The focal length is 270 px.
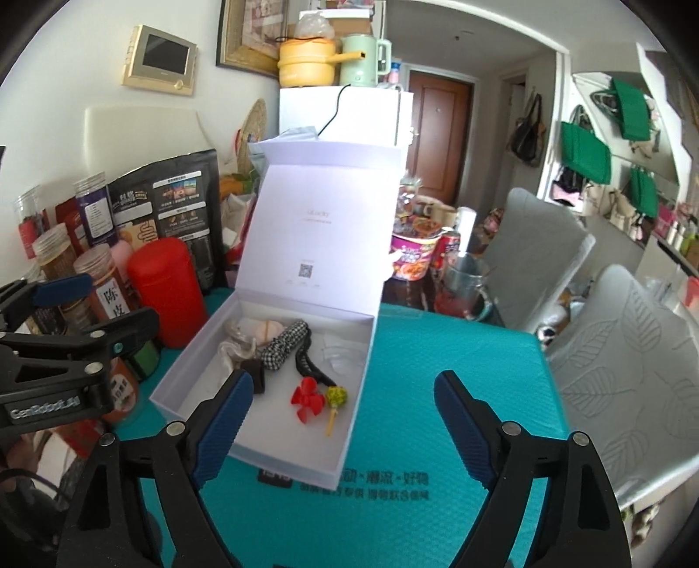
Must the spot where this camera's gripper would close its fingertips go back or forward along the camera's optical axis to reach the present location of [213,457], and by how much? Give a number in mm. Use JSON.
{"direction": "back", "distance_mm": 60}

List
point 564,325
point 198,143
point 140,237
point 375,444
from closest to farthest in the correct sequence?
1. point 375,444
2. point 140,237
3. point 198,143
4. point 564,325

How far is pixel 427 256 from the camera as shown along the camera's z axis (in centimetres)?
52.4

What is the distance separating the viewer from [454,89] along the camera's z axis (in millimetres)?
2607

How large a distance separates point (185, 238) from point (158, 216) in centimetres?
6.3

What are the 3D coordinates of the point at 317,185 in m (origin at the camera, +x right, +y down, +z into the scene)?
(-0.039, -0.175, 0.391)

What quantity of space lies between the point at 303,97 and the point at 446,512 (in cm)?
116.7

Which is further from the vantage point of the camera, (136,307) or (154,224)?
(154,224)

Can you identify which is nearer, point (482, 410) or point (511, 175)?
point (482, 410)

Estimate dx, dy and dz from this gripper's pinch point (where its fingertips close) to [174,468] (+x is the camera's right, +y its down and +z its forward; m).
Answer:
(-0.048, 0.011, -0.076)

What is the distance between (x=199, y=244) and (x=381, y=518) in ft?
1.538

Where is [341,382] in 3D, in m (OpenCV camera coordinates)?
(-0.002, 0.108, 0.334)

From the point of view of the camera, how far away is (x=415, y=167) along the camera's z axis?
3.411 meters

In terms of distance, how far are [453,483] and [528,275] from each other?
2.144 ft

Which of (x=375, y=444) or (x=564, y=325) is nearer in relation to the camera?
(x=375, y=444)

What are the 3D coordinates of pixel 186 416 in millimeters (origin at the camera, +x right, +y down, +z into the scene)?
(-195, 147, 272)

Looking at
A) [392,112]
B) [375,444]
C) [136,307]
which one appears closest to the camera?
[375,444]

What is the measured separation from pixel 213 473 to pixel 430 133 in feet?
13.145

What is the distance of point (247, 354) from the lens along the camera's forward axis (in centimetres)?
32.2

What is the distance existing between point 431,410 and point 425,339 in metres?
0.123

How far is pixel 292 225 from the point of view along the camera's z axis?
1.280 ft

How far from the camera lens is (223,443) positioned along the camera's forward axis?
78mm

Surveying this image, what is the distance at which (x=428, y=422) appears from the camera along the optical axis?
29.3cm

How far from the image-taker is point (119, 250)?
11.68 inches

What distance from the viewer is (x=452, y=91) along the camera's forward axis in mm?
2630

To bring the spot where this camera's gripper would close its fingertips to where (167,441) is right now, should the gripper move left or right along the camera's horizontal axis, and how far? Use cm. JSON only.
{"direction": "left", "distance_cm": 5.6}

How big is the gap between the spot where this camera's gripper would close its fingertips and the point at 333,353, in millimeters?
248
